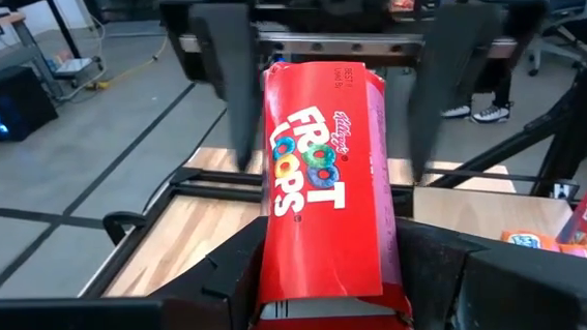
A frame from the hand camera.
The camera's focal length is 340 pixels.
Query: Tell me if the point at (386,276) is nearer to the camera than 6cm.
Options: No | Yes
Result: No
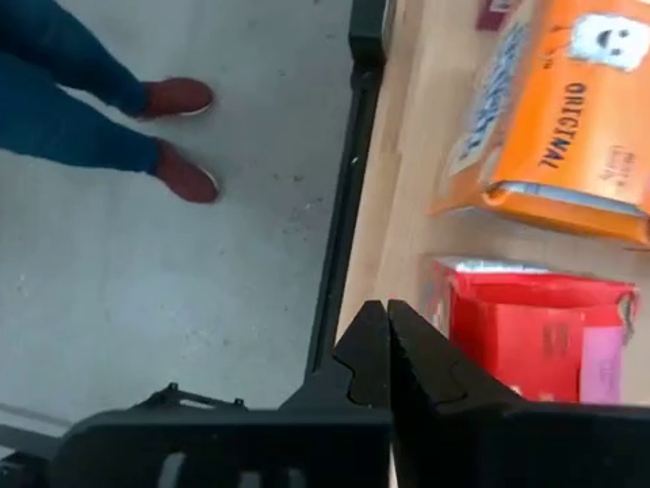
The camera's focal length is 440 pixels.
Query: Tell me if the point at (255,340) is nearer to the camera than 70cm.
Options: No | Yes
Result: No
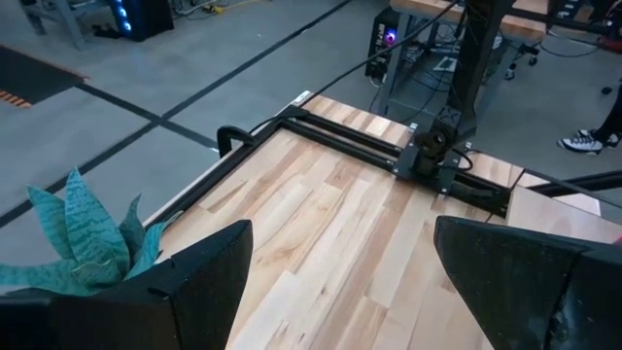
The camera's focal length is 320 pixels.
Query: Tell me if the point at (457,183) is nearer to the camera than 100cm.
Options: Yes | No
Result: Yes
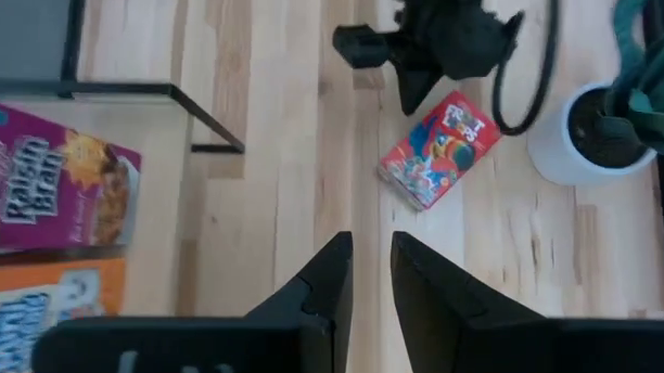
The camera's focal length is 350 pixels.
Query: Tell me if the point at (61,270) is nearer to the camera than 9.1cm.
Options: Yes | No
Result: No
